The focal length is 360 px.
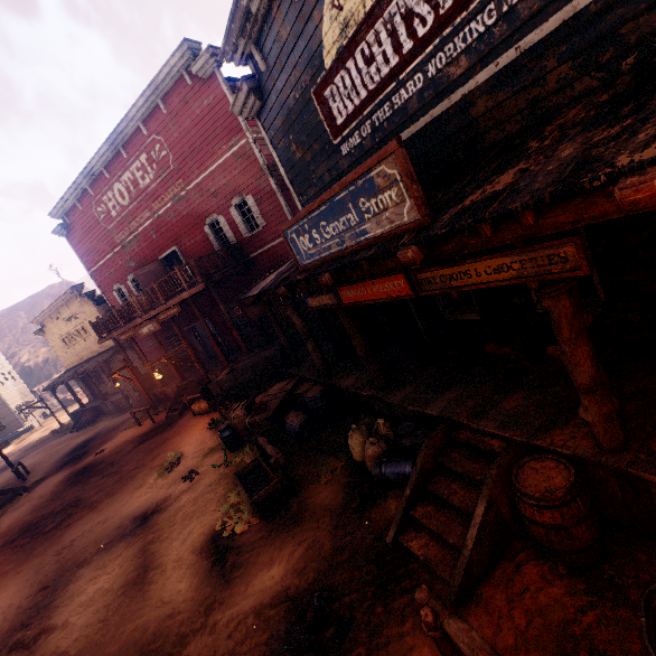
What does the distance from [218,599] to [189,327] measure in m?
17.1

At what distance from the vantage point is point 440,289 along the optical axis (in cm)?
409

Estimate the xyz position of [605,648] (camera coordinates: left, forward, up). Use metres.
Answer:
(-2.40, 3.06, -2.78)

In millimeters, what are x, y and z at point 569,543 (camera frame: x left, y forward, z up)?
(-2402, 3522, -2145)

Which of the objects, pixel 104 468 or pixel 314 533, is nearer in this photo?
pixel 314 533

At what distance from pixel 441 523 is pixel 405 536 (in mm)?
580

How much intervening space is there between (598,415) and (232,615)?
5546 millimetres

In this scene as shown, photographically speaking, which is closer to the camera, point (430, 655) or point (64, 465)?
point (430, 655)

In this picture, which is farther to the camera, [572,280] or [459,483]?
[459,483]

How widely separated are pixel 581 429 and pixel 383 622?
318 centimetres

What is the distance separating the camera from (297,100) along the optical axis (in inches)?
296

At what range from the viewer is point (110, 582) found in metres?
7.43

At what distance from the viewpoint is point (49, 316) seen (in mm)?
28197

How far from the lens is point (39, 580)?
8.91m

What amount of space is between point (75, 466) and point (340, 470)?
1657cm

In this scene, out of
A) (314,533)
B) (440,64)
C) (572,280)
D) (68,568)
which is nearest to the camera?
(572,280)

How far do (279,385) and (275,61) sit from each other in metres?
8.24

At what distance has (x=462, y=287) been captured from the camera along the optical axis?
379 cm

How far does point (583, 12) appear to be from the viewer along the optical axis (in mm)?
3435

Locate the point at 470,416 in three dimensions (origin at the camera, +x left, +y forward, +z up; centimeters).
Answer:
(-204, 509, -127)

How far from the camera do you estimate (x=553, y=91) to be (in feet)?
12.9

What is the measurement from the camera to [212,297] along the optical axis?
19.2 m

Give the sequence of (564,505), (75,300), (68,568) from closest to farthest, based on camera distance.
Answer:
1. (564,505)
2. (68,568)
3. (75,300)
